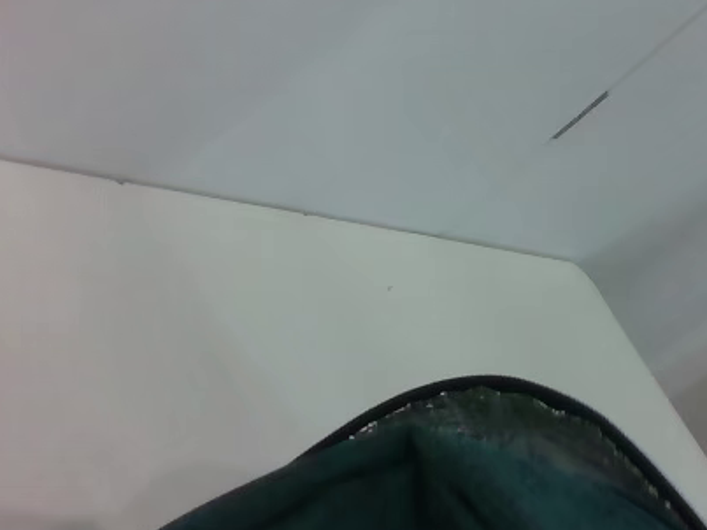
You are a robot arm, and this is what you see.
The camera is separated from the point at (x=651, y=234) by 91 cm.
The distance between the lens and the point at (x=646, y=393) is 81 cm.
Taking depth into account, the point at (x=646, y=393) and the point at (x=23, y=369) are 55 cm apart.
Of the point at (x=692, y=7) and the point at (x=313, y=388), the one nearer the lens is the point at (x=313, y=388).
Between the point at (x=20, y=434) and the point at (x=297, y=113), the one more in the foreground is the point at (x=20, y=434).
The picture puts the point at (x=23, y=369) at a depth of 39 cm.
The vector from the point at (x=651, y=234) to the point at (x=692, y=7) has a length of 35 cm.
The estimated distance from the point at (x=20, y=434) to the point at (x=297, y=113) is 21 cm.
